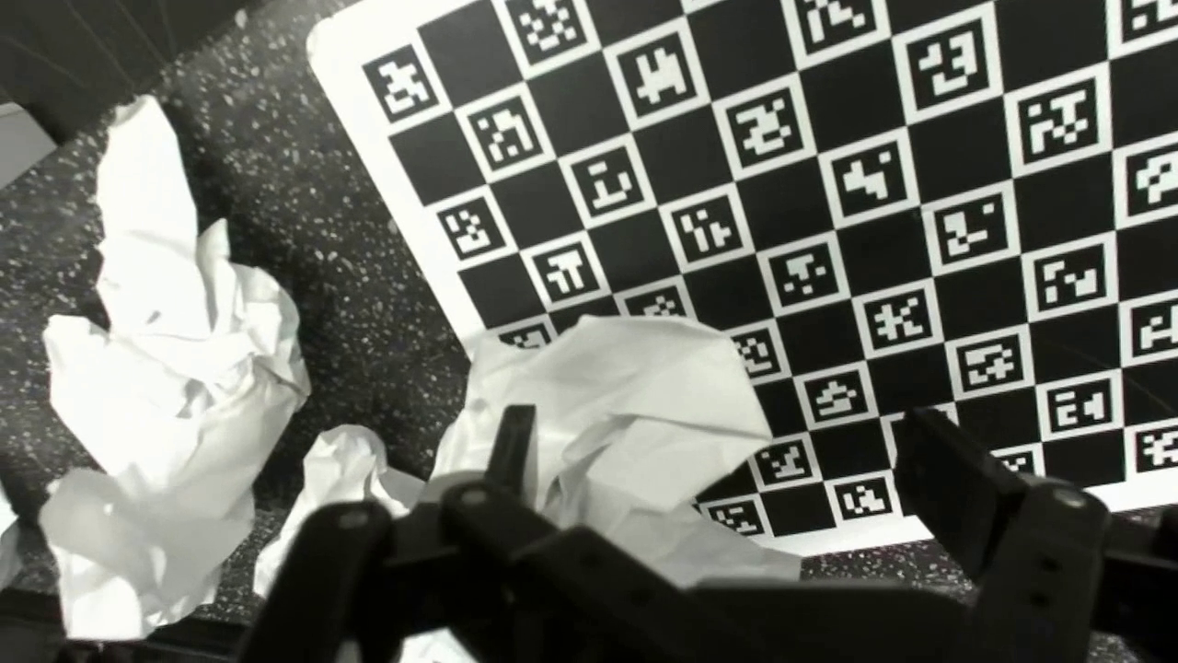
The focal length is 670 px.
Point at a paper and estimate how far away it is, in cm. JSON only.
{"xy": [178, 388], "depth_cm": 21.2}
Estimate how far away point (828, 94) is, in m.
0.152
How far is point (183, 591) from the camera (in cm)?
17.7
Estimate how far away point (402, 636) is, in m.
0.111
